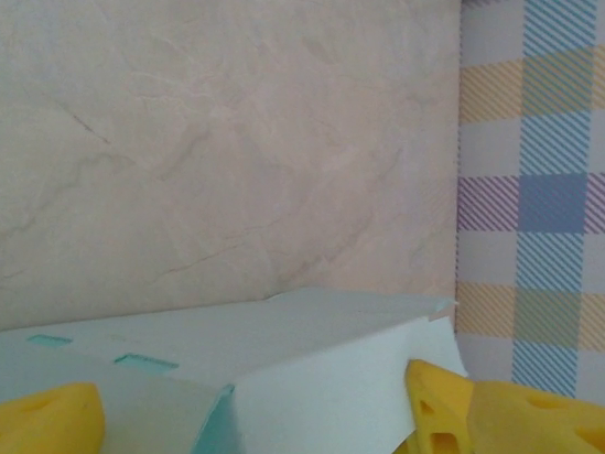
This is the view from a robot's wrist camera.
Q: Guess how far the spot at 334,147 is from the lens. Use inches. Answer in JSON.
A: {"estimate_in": 13.3}
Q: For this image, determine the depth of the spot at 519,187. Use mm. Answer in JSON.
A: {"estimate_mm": 681}
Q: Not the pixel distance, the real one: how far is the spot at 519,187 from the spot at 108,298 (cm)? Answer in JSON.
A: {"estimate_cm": 65.9}
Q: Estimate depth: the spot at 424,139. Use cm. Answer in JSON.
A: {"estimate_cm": 52.5}
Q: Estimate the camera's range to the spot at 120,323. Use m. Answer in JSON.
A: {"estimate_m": 0.161}
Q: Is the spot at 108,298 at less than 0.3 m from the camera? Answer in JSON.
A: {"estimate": true}
